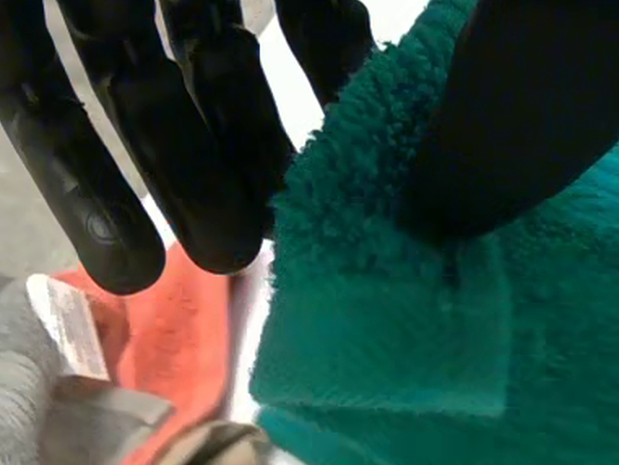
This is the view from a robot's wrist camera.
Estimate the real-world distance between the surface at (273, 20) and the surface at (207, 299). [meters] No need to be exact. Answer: About 0.48 meters.
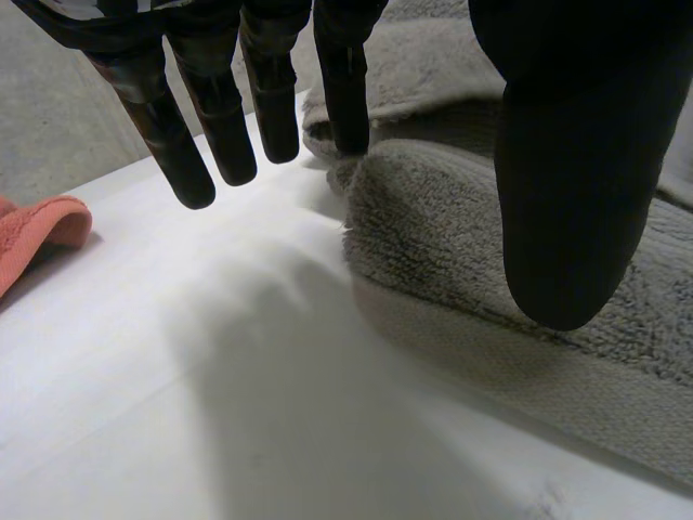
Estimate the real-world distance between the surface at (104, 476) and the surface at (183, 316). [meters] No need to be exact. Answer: About 0.08 meters.
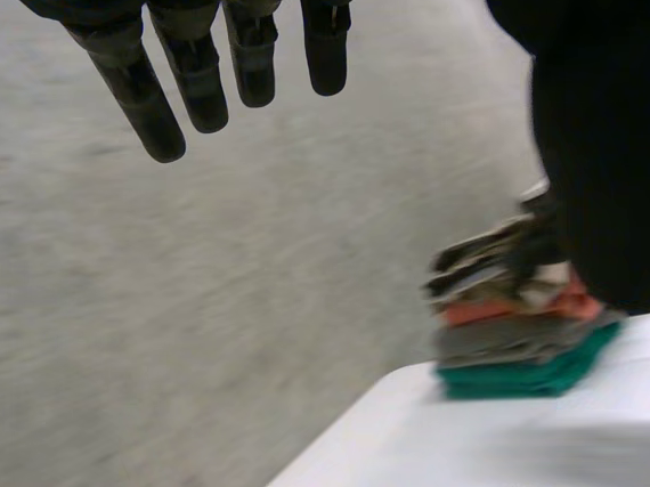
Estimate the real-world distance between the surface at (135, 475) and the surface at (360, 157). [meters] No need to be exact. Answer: About 0.80 meters.
